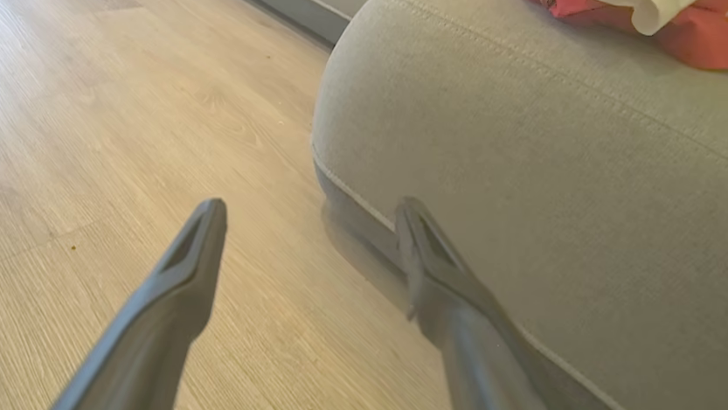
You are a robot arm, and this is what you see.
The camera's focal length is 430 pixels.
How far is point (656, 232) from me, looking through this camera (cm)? 33.9
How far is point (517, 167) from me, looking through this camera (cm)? 38.1
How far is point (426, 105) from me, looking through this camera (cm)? 40.9
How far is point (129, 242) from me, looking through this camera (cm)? 51.7
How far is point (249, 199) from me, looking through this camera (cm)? 62.4
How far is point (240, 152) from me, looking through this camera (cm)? 69.2
